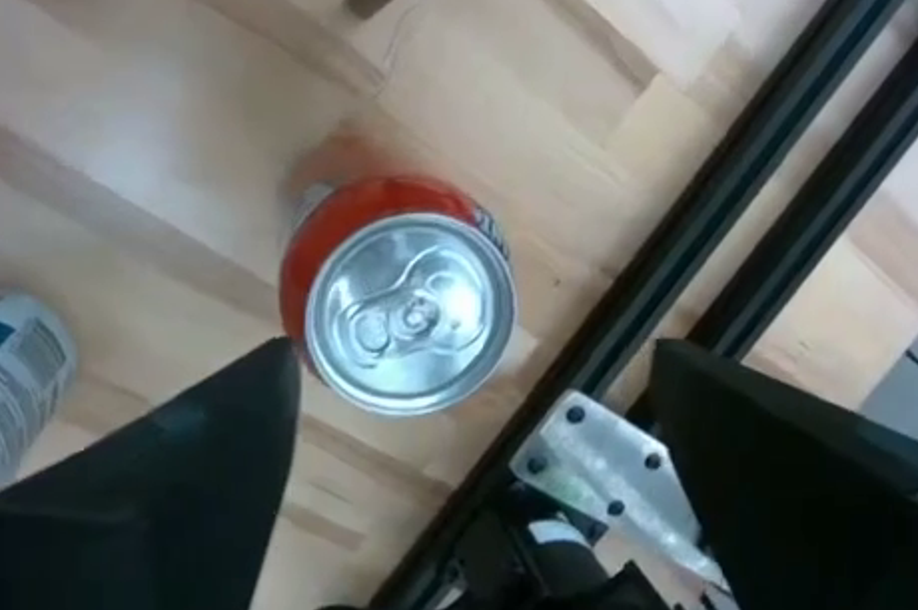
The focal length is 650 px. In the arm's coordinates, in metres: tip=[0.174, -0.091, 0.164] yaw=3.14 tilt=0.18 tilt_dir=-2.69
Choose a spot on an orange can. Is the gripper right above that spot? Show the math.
Orange can: at (398, 286)
Spot straight below the gripper: (441, 277)
Offset right in the picture ≈ -0.011 m
Offset up in the picture ≈ -0.002 m
Picture right, in the arm's axes = (cos(yaw), sin(yaw)) = (cos(3.14), sin(3.14)) = (-1.000, 0.002)
Picture up, in the arm's axes = (-sin(yaw), cos(yaw)) = (-0.002, -1.000)
Move = offset right · picture right + offset up · picture up = -0.011 · (-1.000, 0.002) + (-0.002) · (-0.002, -1.000) = (0.011, 0.002) m
New position = tip + move = (0.174, -0.091) + (0.011, 0.002) = (0.185, -0.089) m
Length of the move = √(0.011² + 0.002²) = 0.011 m
Lined up (within 0.02 m)? 0.011 < 0.02, so yes
